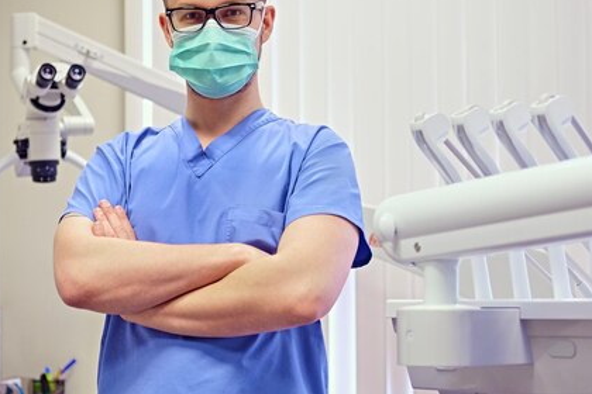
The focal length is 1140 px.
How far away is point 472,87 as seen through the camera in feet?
10.4

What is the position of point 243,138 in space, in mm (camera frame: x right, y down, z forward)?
(-71, -79, 1543)

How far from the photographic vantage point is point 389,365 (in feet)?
10.3

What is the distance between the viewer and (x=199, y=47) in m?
1.53

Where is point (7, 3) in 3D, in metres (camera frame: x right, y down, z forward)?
(-0.89, -0.60, 3.54)

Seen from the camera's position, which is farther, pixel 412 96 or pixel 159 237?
pixel 412 96

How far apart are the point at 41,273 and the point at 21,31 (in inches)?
32.3

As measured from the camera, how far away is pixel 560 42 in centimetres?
312

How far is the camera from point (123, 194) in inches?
62.7

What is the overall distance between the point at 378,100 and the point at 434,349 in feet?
7.88

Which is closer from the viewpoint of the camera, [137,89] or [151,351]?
[151,351]

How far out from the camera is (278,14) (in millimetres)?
3303

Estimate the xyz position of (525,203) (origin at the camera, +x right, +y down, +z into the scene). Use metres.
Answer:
(0.15, 0.00, 0.75)

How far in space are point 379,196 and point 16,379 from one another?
1.17 meters

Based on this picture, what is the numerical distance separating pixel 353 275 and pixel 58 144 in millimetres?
880

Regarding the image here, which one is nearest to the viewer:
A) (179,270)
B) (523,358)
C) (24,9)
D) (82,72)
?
(523,358)

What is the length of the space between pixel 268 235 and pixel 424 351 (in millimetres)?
640

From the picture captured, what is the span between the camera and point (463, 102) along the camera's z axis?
3163mm

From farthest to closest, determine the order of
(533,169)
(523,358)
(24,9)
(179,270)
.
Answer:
(24,9) > (179,270) > (523,358) > (533,169)

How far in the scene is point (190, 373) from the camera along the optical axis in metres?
1.39

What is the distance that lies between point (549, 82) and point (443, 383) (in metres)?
2.30

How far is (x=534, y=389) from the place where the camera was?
2.98 feet
